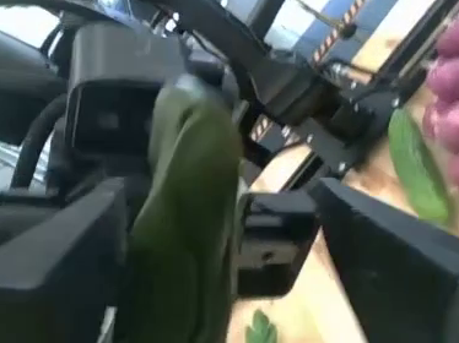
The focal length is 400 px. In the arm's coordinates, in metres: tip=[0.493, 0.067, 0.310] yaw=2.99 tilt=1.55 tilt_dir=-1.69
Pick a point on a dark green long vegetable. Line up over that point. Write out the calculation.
Dark green long vegetable: at (193, 196)
Spot straight below the gripper: right of the image
Error right in the image: about 0.001 m
Error up in the image: about -0.016 m
Image right, in the arm's axes = (cos(yaw), sin(yaw)) = (cos(2.99), sin(2.99)) = (-0.989, 0.151)
Image up, in the arm's axes = (-sin(yaw), cos(yaw)) = (-0.151, -0.989)
Move = error right * image right + error up * image up = 0.001 * (-0.989, 0.151) + (-0.016) * (-0.151, -0.989) = (0.001, 0.016) m
Goal = tip + move = (0.493, 0.067) + (0.001, 0.016) = (0.494, 0.083) m
Distance to move = sqrt(0.001^2 + 0.016^2) = 0.016 m
Lined up already (within 0.02 m)? 0.016 < 0.02, so yes
